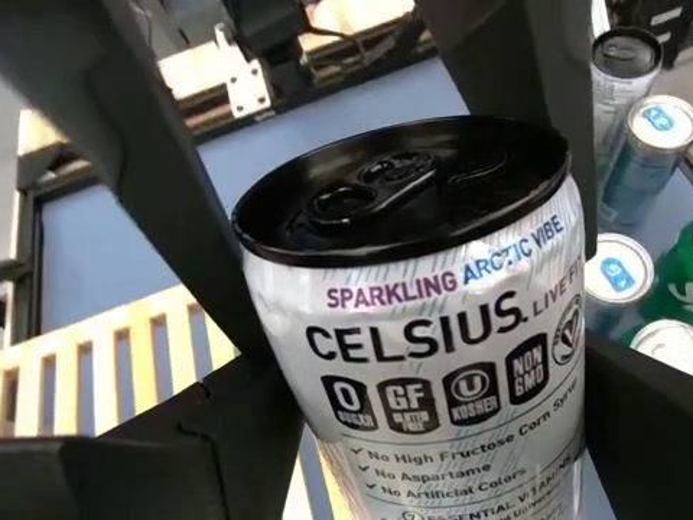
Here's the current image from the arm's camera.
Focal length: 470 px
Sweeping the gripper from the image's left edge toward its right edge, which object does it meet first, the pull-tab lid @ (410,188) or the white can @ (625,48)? the pull-tab lid
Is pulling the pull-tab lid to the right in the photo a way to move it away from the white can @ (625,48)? no
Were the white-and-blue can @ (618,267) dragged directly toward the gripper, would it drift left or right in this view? left
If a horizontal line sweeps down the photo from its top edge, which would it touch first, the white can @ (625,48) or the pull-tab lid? the white can
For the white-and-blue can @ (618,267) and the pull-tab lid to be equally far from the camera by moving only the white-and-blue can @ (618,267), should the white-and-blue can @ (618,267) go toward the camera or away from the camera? toward the camera
